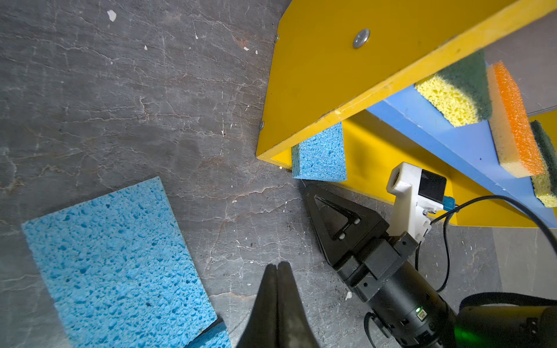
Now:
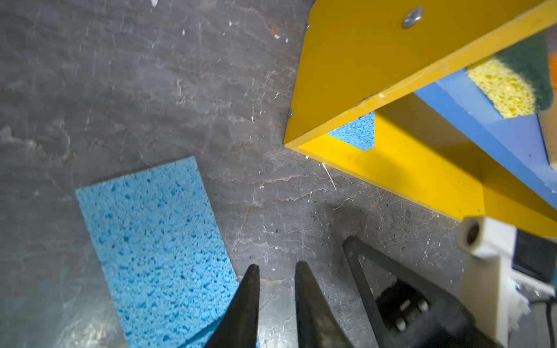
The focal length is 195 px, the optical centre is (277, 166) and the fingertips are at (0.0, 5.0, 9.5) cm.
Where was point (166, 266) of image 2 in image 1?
[129, 295]
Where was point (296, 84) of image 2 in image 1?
[266, 95]
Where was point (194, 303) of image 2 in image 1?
[162, 331]
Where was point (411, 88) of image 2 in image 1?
[362, 106]
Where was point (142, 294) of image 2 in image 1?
[103, 328]
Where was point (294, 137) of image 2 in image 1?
[264, 150]
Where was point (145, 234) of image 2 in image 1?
[105, 263]
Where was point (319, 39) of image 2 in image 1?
[286, 52]
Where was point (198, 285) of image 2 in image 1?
[167, 311]
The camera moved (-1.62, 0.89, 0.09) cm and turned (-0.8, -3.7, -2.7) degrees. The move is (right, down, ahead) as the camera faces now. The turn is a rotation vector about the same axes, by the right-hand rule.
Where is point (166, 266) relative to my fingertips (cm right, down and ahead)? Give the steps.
Match in image 1: (129, 295)
Lens distortion: small
Corrected for the turn = (129, 295) rotated by (0.8, 3.7, 2.7) degrees = (144, 279)
Shift in x = 144 - 166 = -22 px
Pixels from centre = 144 - 277 = -133 px
Depth = (focal length * move right - pixels from centre * move ahead) / shift = (195 * (-1.62) - (-133) * 0.09) / (-22) = (-315.9 - (-11.97)) / (-22) = -303.93 / (-22) = 13.8 cm
Right of the camera ≈ -7.9 cm
Down from the camera ≈ 6.6 cm
Offset = (right, down, depth) - fingertips = (-7.9, 6.6, 13.8) - (0.0, 5.0, 9.5) = (-7.9, 1.6, 4.3) cm
Is that point where the fingertips would close? no
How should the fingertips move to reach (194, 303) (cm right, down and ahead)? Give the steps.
Match in image 1: (162, 331)
Lens distortion: small
Corrected for the turn = (162, 331) rotated by (0.8, 3.7, 2.7) degrees = (172, 316)
Shift in x = 172 - 194 = -22 px
Pixels from centre = 172 - 277 = -105 px
Depth = (focal length * move right - pixels from centre * move ahead) / shift = (195 * (-1.62) - (-105) * 0.09) / (-22) = (-315.9 - (-9.45)) / (-22) = -306.45 / (-22) = 13.9 cm
Right of the camera ≈ -6.0 cm
Down from the camera ≈ 9.1 cm
Offset = (right, down, depth) - fingertips = (-6.0, 9.1, 13.9) - (0.0, 5.0, 9.5) = (-6.0, 4.1, 4.4) cm
Is that point where the fingertips would close? no
